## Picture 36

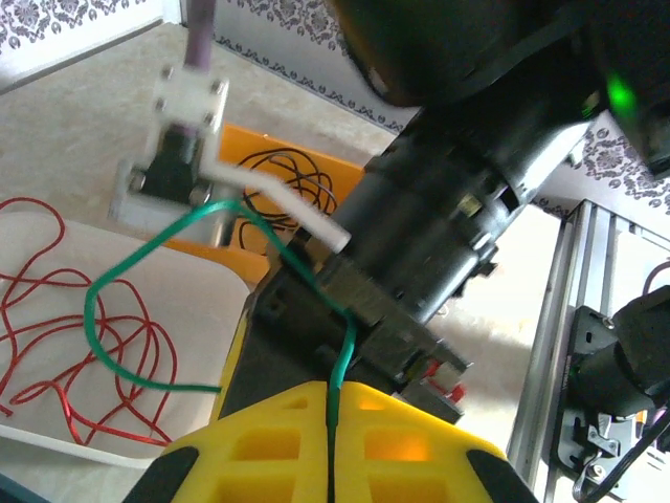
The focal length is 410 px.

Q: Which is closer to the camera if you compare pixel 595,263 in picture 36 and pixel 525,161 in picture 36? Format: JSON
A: {"value": "pixel 525,161 in picture 36"}
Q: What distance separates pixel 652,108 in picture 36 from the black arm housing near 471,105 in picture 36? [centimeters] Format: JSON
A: {"value_cm": 5}
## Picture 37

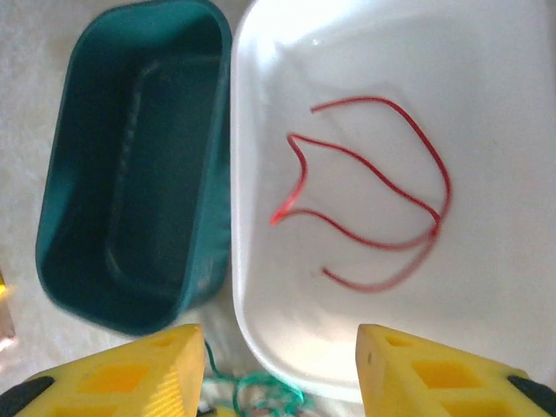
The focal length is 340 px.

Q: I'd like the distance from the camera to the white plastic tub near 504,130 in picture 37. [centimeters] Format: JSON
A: {"value_cm": 20}
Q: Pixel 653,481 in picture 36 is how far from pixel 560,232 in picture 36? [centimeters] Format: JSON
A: {"value_cm": 32}
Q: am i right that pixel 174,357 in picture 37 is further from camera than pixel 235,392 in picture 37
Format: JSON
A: {"value": false}
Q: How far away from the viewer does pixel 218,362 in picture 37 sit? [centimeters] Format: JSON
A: {"value_cm": 28}
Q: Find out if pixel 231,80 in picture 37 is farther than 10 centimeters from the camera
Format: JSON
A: {"value": true}
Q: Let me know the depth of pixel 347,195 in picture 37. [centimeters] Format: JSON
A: {"value_cm": 24}
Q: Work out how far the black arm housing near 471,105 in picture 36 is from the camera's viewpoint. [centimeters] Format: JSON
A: {"value_cm": 14}
